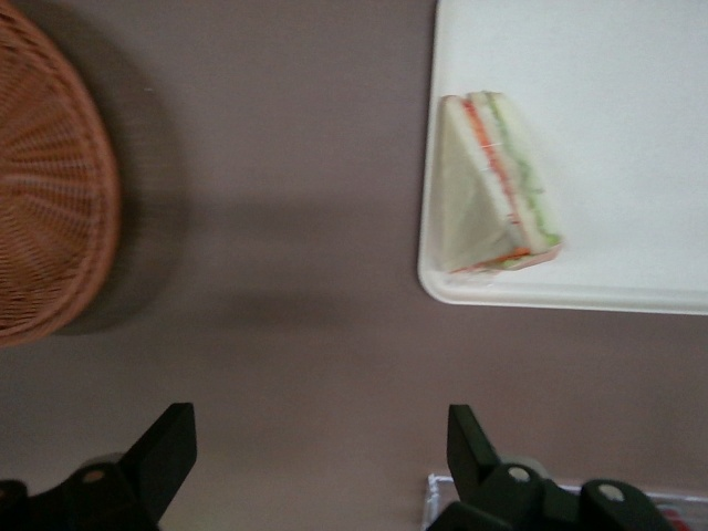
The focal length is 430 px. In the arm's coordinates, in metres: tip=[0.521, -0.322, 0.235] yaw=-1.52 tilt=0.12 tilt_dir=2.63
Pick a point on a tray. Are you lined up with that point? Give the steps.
Tray: pixel (576, 294)
Spot straight below the gripper: (357, 262)
Offset right in the picture ~ 0.196 m
Offset up in the picture ~ -0.030 m
Picture right, in the arm's axes = (cos(yaw), sin(yaw)) = (cos(-1.52), sin(-1.52)) = (0.051, -0.999)
Picture up, in the arm's axes = (-sin(yaw), cos(yaw)) = (0.999, 0.051)
Move = offset right * picture right + offset up * picture up = 0.196 * (0.051, -0.999) + (-0.030) * (0.999, 0.051) = (-0.020, -0.197) m
Target = tip + move = (0.521, -0.322) + (-0.020, -0.197) = (0.501, -0.519) m
Length of the move = sqrt((-0.020)**2 + (-0.197)**2) = 0.198 m
Lined up (within 0.02 m)? 0.198 >= 0.02, so no
